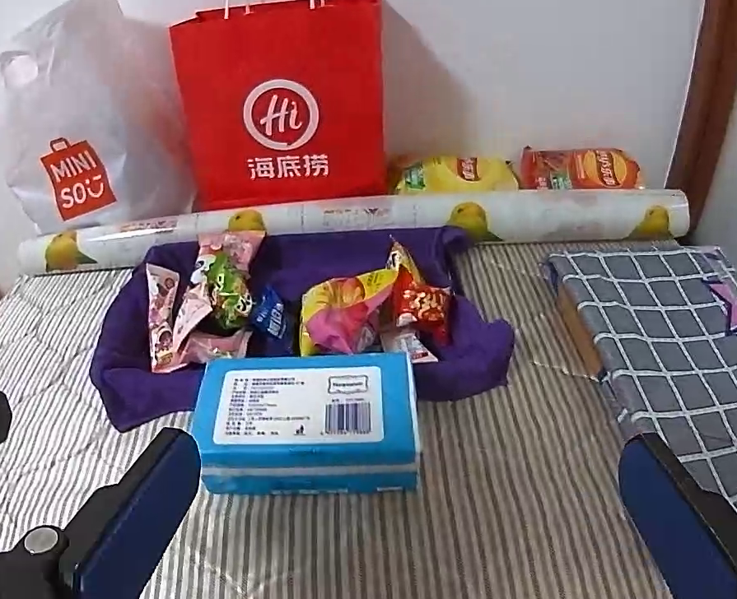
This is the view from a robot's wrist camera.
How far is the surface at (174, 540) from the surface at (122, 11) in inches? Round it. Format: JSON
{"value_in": 24}
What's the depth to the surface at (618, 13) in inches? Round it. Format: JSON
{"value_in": 21}
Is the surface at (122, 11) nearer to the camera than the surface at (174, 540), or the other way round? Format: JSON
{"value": "surface at (174, 540)"}
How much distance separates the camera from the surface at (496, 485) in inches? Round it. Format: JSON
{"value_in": 14}
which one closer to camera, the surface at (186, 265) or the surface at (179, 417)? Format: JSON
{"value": "surface at (179, 417)"}
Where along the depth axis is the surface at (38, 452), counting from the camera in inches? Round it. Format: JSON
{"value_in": 15}
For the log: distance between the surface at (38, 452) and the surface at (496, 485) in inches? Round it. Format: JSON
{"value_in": 16}
